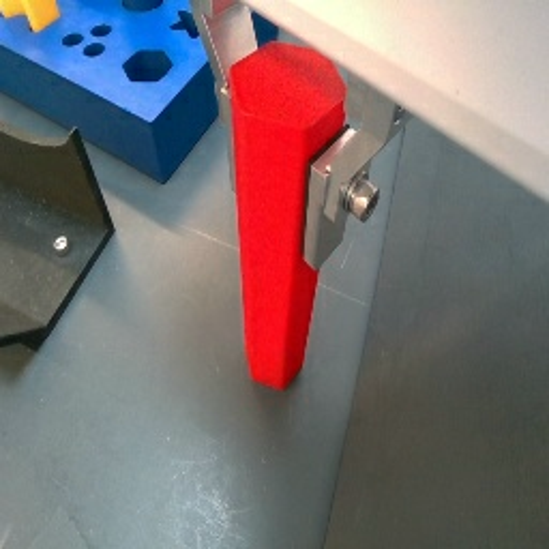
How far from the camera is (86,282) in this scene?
25.1 centimetres

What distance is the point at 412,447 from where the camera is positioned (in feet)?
0.547

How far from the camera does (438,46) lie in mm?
64

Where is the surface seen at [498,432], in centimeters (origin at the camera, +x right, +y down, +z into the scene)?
(10.0, 5.1, 14.3)

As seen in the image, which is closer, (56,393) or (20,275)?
(56,393)

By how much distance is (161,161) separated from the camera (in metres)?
0.284

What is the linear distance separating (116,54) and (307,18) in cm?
28.0

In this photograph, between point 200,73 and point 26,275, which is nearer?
point 26,275

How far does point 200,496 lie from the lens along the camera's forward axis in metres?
0.190

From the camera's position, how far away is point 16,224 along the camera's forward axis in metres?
0.264

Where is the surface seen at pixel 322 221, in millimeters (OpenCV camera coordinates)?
(21, -15, 128)

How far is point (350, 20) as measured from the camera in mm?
74

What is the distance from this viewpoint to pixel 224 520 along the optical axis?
186 mm

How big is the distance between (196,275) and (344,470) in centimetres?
14.6

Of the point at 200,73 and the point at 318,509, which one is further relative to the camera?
the point at 200,73

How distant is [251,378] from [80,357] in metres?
0.116

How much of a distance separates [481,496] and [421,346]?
0.068 meters

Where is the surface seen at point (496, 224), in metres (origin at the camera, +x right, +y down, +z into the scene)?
(0.136, -0.023, 0.198)

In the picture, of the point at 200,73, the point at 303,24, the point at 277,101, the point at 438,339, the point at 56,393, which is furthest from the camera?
the point at 200,73

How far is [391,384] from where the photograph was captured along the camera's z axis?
195 mm

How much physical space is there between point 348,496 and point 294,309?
82mm

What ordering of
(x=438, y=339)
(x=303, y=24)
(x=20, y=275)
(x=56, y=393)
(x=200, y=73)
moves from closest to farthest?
(x=303, y=24) < (x=438, y=339) < (x=56, y=393) < (x=20, y=275) < (x=200, y=73)

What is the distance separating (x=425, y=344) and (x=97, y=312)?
0.219 metres
